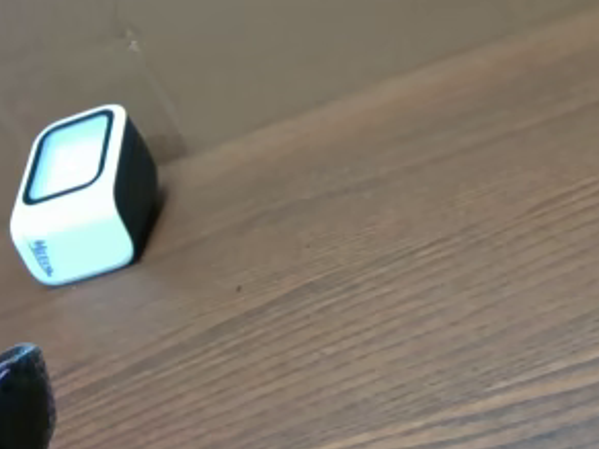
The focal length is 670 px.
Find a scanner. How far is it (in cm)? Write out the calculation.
Location: (83, 199)
Opposite edges: (11, 218), (157, 173)
Span in the image = sqrt((157 - 11)^2 + (218 - 173)^2) = 153 px
Actual span ≈ 11.5 cm
Depth = focal length * actual span / span in the image = 670 * 11.5 / 153 = 50.4 cm
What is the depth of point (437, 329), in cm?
34.8
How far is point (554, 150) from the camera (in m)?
0.450
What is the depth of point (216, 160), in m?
0.620
